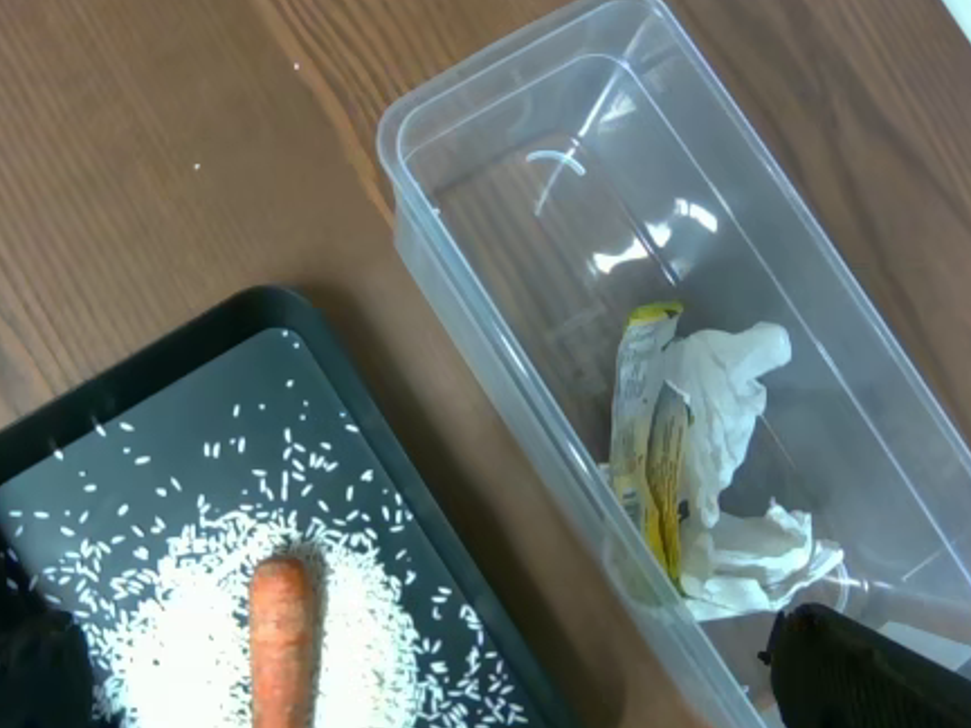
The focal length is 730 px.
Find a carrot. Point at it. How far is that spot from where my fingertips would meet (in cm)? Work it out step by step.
Where the fingertips would meet: pixel (417, 648), depth ≈ 9.5 cm
Carrot: pixel (282, 594), depth ≈ 31.1 cm
Ahead = object depth − fingertip depth = 31.1 − 9.5 = 21.6 cm
Right of the fingertips ≈ -6.0 cm
Down from the fingertips ≈ 5.3 cm
Distance = √(ahead² + right² + down²) = √(21.6² + (-6.0)² + 5.3²) = 23.0 cm
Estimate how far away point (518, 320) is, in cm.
36.5
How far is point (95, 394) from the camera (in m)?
0.311
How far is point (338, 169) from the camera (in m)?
0.366
